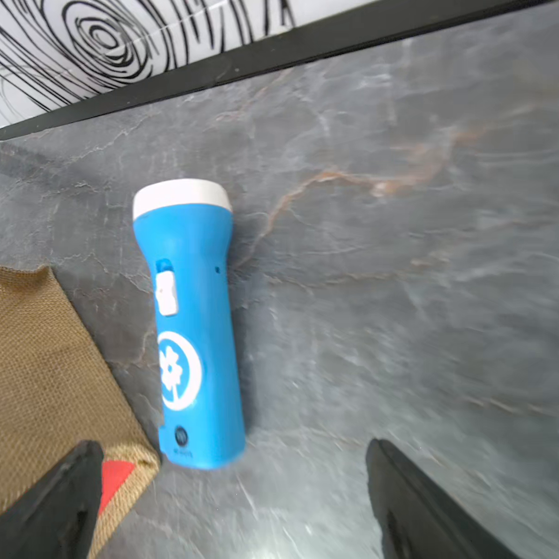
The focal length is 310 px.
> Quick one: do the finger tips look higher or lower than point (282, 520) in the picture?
Higher.
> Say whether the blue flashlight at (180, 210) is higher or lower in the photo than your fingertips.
Higher.
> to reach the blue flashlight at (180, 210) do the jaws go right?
No.
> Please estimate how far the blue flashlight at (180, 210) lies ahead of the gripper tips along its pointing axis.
7.2 centimeters.
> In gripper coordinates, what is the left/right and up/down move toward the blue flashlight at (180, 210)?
Left 2.5 centimeters, up 5.2 centimeters.
